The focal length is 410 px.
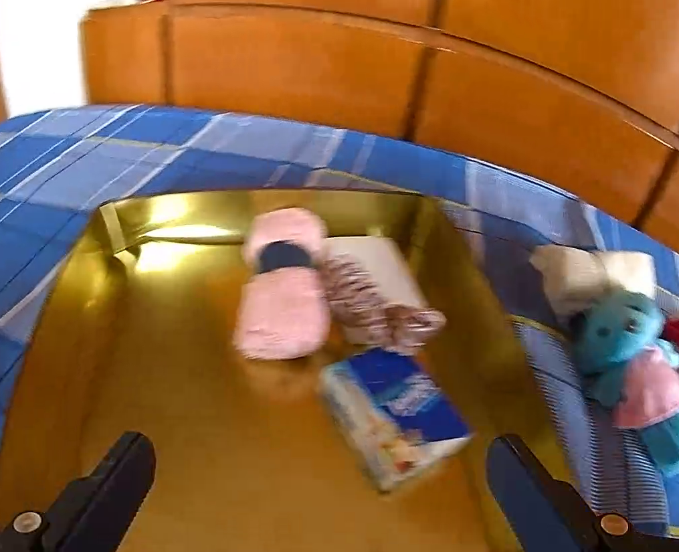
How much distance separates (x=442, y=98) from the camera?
0.502 m

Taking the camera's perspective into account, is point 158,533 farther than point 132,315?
No

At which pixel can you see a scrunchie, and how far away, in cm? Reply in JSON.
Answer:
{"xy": [377, 310], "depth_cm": 23.4}

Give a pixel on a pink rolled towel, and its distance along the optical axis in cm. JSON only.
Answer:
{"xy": [280, 304], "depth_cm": 23.3}

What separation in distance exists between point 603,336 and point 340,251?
8.39 inches

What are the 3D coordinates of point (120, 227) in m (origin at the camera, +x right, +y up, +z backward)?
(-0.176, 0.043, -0.299)

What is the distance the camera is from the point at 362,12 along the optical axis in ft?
1.482

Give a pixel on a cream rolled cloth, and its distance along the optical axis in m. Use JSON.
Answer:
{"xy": [591, 273], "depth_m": 0.297}

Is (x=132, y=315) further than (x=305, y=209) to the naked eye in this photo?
No

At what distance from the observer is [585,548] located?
0.055 m

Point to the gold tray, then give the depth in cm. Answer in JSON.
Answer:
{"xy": [56, 384], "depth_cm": 19.7}

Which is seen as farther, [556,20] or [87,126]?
[87,126]

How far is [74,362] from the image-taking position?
225 millimetres

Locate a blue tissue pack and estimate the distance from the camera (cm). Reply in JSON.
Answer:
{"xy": [394, 421], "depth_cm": 19.7}

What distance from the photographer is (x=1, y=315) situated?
0.240 metres

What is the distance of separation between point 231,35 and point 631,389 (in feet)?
2.032

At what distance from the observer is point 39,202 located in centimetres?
35.8

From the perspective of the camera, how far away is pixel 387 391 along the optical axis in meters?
0.209

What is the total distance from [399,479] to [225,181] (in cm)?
33.6

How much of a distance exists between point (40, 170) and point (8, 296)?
238 millimetres

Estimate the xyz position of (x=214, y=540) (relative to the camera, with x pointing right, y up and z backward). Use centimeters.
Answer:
(-6.1, -12.9, -16.5)

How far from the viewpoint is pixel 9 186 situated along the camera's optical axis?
14.91 inches

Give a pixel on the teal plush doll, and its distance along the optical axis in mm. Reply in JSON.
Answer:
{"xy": [635, 364], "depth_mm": 243}
